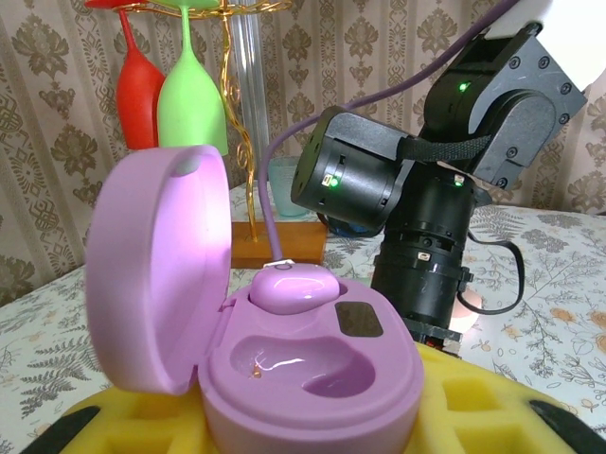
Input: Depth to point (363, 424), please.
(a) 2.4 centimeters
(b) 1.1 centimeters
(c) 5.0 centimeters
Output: c
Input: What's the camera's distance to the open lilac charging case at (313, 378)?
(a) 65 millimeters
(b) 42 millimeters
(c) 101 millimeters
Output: a
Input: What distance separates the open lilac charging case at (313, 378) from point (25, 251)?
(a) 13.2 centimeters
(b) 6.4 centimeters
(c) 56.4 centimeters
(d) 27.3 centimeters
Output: c
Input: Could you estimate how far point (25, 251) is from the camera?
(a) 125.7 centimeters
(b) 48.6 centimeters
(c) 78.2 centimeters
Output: b
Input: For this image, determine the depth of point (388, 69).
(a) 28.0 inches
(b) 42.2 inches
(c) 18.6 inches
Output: a
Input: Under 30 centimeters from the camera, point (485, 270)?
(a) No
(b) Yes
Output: a
